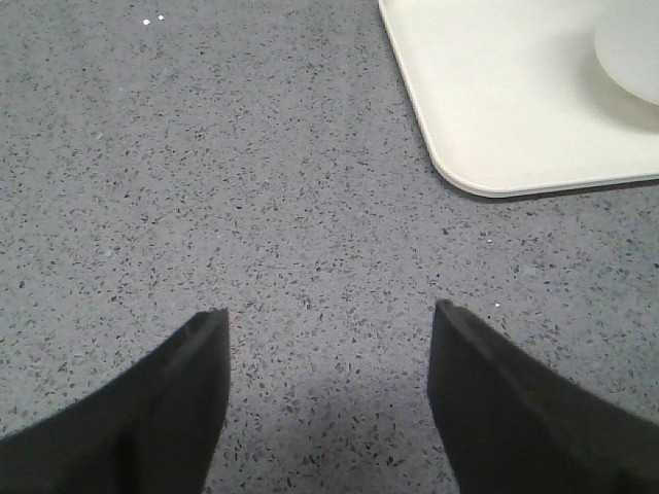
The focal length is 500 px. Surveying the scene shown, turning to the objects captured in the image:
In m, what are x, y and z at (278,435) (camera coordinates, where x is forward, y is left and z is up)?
(0.217, 0.022, -0.090)

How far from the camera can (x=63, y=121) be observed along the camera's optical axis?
1.059ft

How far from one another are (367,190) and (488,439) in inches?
8.35

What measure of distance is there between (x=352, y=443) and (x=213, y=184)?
0.16 m

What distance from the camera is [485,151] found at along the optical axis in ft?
1.01

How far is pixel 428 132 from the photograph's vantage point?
0.987ft

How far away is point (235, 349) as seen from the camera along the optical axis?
0.24 m

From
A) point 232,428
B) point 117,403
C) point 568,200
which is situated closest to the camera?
point 117,403

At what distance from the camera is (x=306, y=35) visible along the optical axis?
1.235 ft

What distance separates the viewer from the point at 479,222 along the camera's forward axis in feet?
0.92

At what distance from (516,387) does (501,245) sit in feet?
0.66

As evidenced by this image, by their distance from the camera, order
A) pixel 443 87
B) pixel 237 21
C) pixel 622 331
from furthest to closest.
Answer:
pixel 237 21 → pixel 443 87 → pixel 622 331

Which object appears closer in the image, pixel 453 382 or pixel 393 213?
pixel 453 382

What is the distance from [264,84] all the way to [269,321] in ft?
0.57

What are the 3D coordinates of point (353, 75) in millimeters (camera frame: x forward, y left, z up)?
(351, -16, 103)

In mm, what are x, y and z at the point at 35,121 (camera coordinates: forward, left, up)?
(323, 187, 65)

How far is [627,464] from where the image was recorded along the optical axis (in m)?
0.06

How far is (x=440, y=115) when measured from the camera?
0.33 m

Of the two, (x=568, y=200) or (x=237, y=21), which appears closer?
(x=568, y=200)

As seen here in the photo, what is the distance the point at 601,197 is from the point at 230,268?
212mm

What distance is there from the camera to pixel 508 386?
0.270ft

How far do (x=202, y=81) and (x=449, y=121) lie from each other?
0.17 metres

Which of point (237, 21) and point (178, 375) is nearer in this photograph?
point (178, 375)
